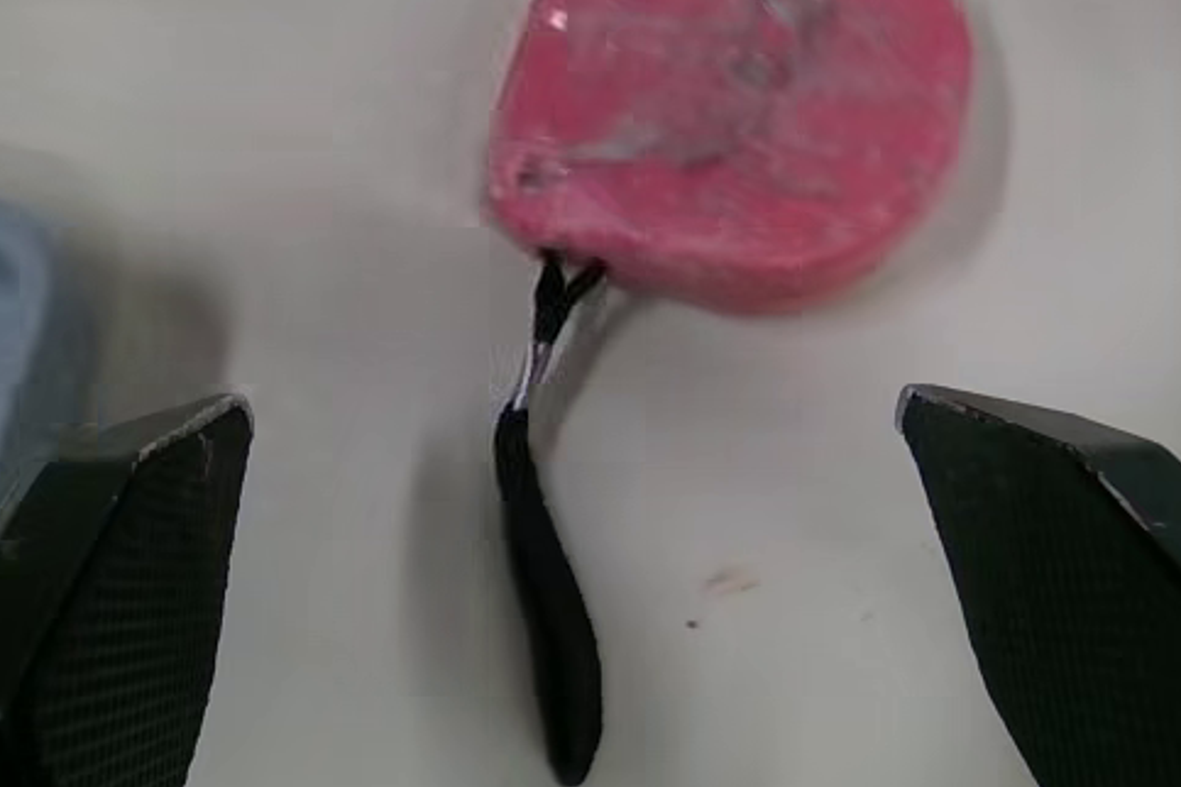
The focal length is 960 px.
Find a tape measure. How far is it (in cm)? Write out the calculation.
Pixel: (737, 79)
Endpoints: (521, 34), (957, 153)
Span in pixels = √((957 − 521)² + (153 − 34)²) = 452 px
Physical span ≈ 6.1 cm
Depth = focal length × physical span ÷ span in pixels = 960 × 6.1 ÷ 452 = 13.0 cm
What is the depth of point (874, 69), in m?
0.127
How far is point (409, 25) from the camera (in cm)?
15.2
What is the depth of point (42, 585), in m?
0.060
